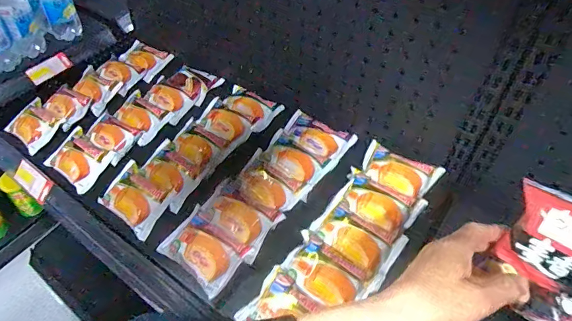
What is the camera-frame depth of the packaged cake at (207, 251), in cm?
49.8
